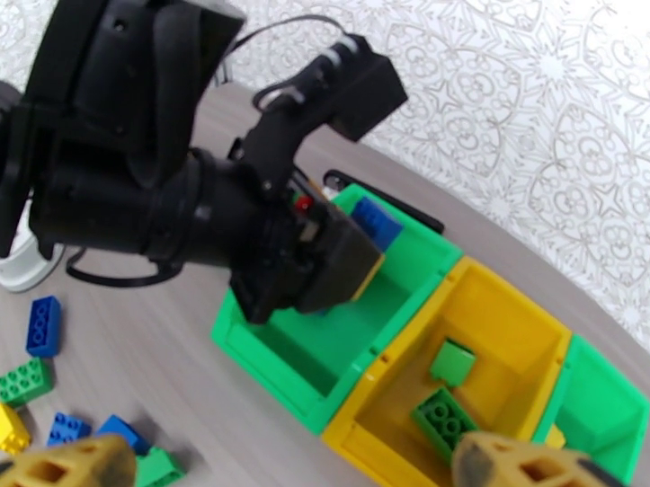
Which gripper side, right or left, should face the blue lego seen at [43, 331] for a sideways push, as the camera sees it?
left
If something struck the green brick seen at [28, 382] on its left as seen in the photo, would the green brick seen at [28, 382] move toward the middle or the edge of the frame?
the middle
